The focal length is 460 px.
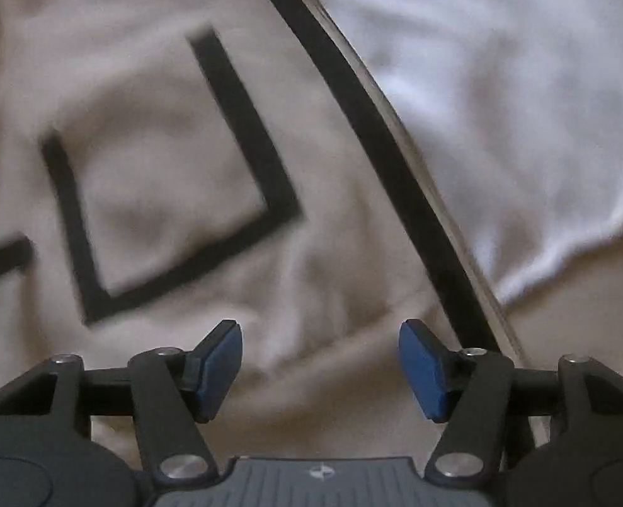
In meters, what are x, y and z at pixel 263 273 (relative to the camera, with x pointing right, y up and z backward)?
(-0.022, -0.009, -0.216)

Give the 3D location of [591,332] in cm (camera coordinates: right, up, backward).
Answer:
(12.7, -3.8, -18.6)

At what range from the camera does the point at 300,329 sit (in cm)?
20.9

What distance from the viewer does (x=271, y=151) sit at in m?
0.228

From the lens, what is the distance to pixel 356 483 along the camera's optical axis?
6.0 centimetres

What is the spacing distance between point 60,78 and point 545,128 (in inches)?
11.82

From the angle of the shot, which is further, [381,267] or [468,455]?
[381,267]

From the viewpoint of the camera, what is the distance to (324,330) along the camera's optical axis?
0.684ft

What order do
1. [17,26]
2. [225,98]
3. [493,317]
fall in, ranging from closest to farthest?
[493,317] → [225,98] → [17,26]

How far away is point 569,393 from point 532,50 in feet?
0.673

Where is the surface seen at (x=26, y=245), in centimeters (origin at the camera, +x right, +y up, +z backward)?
(-17.3, 0.2, -24.9)

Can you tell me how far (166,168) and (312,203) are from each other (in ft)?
0.269

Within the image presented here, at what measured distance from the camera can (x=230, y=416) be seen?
0.697 ft

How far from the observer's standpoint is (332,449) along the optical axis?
0.210 m

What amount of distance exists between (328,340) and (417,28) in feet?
0.556

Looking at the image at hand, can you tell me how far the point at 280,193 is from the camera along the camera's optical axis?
0.728 ft

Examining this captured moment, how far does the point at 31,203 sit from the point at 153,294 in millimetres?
112

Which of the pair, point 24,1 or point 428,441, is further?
point 24,1

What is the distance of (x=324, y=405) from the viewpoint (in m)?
0.209

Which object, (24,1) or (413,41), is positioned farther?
(24,1)

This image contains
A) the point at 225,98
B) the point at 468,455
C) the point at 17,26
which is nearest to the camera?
the point at 468,455

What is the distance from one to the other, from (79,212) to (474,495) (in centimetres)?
25.1

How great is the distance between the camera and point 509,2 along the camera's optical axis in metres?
0.224
